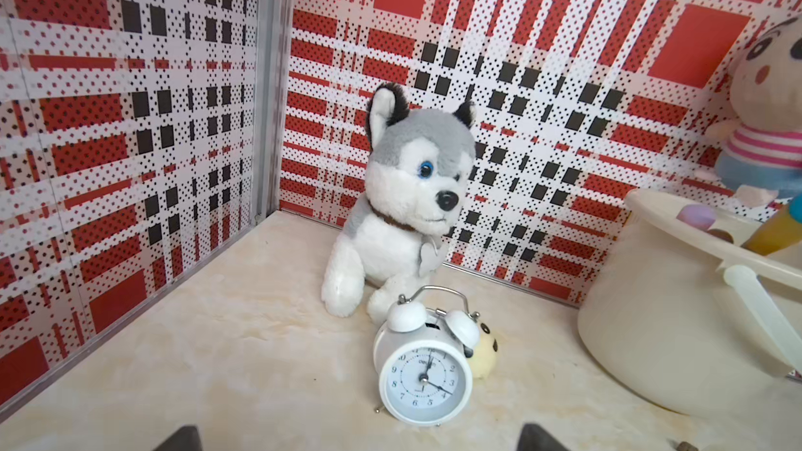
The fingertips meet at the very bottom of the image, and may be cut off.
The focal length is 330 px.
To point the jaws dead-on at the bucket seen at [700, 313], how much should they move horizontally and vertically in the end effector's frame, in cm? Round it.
right: 32 and down: 9
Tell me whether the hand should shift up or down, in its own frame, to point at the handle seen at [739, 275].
down
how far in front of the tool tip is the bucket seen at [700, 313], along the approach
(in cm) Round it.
19
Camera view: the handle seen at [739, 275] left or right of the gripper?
right
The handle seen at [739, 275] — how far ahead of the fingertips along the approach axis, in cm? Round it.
17
